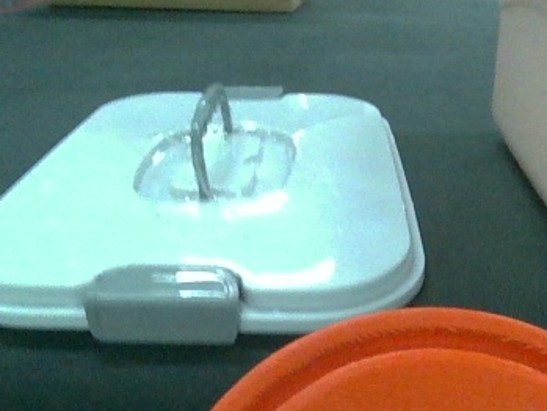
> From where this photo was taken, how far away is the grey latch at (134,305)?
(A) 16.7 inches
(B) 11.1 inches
(B) 11.1 inches
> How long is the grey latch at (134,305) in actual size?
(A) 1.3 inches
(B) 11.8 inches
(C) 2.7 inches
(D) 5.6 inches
(C) 2.7 inches
